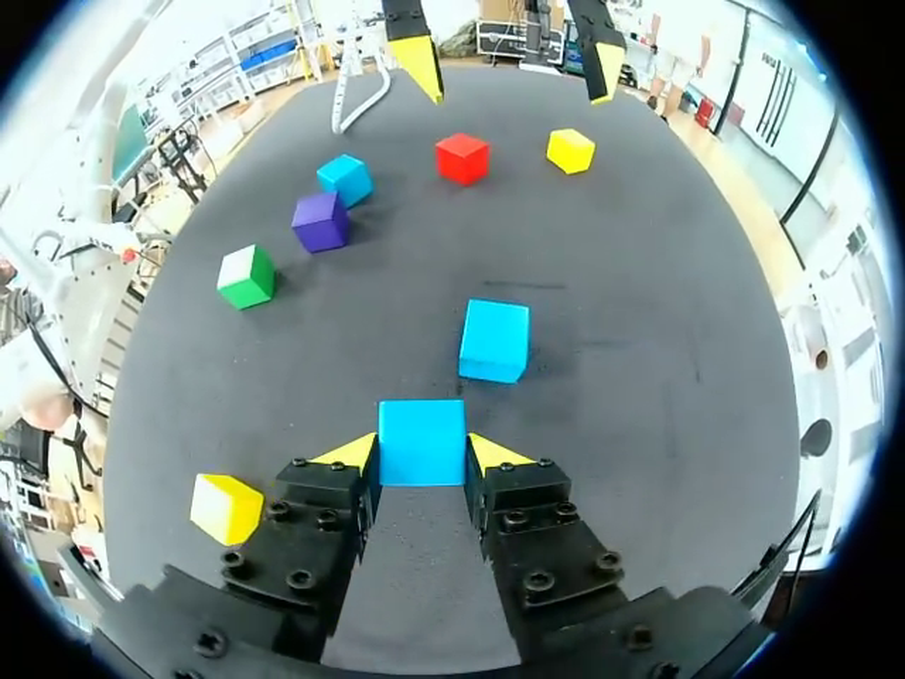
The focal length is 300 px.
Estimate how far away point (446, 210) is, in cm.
20.8
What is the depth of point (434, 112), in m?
0.287
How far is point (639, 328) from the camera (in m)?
0.156
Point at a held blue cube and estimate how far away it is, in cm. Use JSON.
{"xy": [420, 440], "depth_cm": 9.4}
